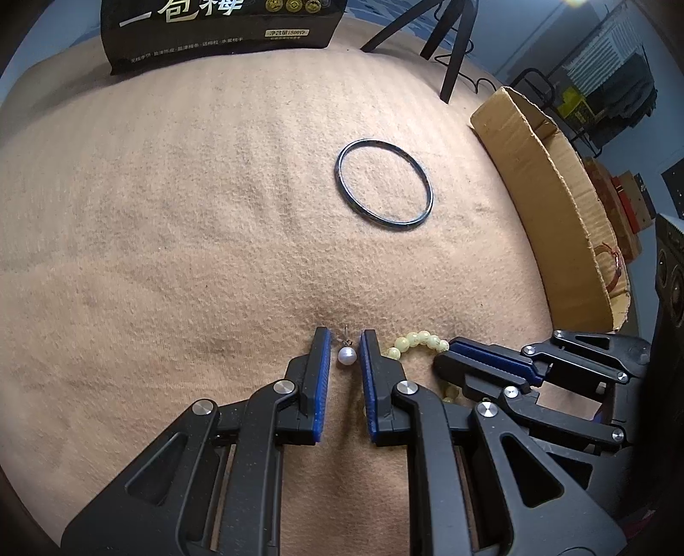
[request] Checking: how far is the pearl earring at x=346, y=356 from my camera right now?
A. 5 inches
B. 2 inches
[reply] A
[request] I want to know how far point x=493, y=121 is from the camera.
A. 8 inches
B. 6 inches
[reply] A
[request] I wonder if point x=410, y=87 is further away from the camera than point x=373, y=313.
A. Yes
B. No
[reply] A
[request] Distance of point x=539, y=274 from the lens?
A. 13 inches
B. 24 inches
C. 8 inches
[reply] C
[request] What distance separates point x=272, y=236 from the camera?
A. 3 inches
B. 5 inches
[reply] B
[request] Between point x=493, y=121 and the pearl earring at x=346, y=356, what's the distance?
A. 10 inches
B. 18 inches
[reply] A
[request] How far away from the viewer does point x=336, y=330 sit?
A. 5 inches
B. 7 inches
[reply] A
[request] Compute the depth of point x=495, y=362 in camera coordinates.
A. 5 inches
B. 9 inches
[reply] A
